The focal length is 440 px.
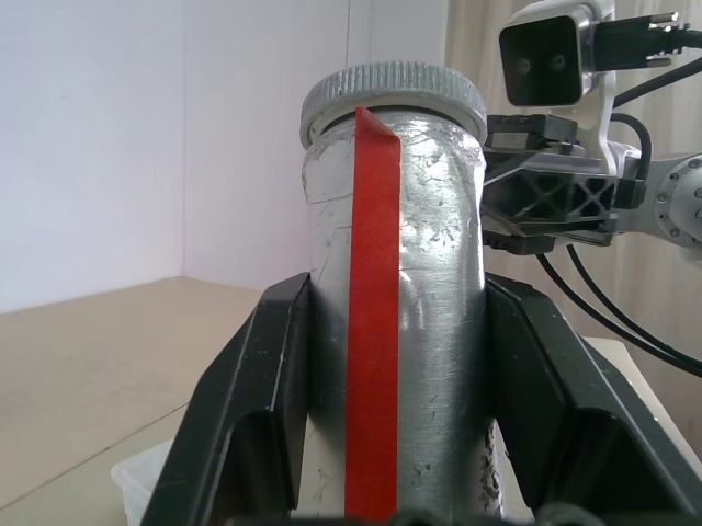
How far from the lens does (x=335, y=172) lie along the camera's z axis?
88mm

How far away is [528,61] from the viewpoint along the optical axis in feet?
0.658

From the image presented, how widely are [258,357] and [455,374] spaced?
3.5 cm

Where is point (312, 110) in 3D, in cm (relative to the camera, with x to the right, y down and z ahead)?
(-1.0, -3.5, 9.8)

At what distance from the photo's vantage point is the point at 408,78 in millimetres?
90

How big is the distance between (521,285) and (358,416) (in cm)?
4.2

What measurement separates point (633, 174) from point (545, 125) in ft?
0.315

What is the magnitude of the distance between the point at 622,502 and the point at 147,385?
46.7cm

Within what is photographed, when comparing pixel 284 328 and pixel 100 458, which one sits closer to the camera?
pixel 284 328

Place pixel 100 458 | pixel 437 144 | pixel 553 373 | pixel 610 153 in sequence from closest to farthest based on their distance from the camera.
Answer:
pixel 553 373, pixel 437 144, pixel 610 153, pixel 100 458

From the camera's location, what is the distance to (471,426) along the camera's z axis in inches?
3.03

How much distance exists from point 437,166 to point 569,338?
0.134 ft

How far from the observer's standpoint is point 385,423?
7.0 centimetres

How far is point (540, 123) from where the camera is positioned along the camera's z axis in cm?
19.7

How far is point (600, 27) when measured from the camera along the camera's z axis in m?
0.186

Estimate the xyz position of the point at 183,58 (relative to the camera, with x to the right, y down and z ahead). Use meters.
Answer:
(-0.337, -0.397, 0.816)

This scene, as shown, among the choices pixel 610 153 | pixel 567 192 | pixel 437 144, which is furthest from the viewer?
pixel 610 153

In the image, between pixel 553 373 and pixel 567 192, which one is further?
pixel 567 192

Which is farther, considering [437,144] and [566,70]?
[566,70]

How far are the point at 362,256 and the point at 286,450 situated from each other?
0.034 m

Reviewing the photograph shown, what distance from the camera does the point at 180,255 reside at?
89.9cm

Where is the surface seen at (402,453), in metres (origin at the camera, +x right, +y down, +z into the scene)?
(0.007, 0.032, 0.071)

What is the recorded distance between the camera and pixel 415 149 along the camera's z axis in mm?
86
